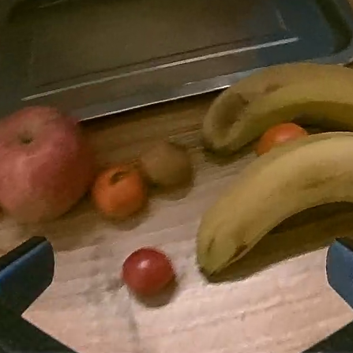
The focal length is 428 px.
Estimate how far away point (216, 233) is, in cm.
20.2
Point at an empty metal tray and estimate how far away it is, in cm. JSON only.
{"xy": [164, 26], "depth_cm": 32.5}
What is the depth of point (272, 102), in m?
0.24
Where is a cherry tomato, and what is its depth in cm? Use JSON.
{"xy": [148, 271], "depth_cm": 20.1}
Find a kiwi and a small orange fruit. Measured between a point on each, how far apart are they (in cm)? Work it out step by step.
Kiwi: at (167, 163), depth ≈ 23.1 cm
Small orange fruit: at (119, 191), depth ≈ 22.5 cm
Gap in the image plane ≈ 2.9 cm
Depth gap = 23.1 − 22.5 = 0.6 cm
Distance = √(gap in the image plane² + depth gap²) = √(2.9² + 0.6²) = 3.0 cm
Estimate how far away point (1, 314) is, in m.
0.07
